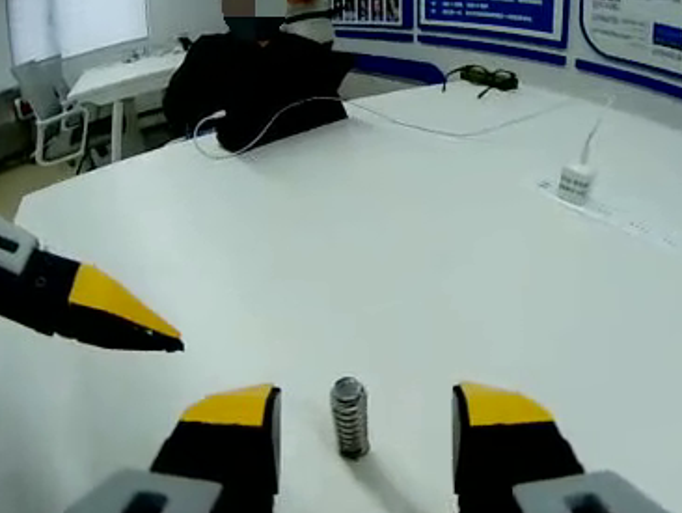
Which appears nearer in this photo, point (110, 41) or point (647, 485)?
point (647, 485)

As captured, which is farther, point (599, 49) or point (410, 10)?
point (410, 10)

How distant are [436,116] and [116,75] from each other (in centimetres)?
199.4

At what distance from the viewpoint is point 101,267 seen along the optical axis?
326 millimetres

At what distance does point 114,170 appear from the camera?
0.535 metres

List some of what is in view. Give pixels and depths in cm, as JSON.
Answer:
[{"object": "bench", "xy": [511, 286], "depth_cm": 28.3}, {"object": "pin", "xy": [349, 418], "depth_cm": 16.1}]

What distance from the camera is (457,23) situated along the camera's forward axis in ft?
7.305

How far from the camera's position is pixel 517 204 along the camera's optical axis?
1.263 ft

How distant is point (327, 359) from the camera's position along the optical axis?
24.1 cm

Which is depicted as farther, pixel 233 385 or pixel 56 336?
pixel 56 336

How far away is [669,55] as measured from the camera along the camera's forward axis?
1201 millimetres

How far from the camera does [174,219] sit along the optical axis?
0.396 meters

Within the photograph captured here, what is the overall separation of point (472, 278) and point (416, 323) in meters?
0.067

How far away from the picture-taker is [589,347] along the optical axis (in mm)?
221

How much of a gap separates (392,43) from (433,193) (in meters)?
2.933

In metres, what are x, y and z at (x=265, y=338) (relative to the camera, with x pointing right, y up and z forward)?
(-0.051, -0.056, 0.257)

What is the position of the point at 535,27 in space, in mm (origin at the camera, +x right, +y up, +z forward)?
(1125, 1302, 1776)

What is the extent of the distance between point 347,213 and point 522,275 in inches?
7.11
